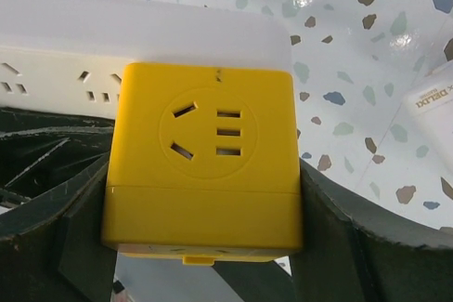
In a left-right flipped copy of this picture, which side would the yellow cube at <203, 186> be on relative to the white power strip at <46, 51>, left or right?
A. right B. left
B.
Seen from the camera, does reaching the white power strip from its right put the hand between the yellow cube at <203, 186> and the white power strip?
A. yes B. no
A.
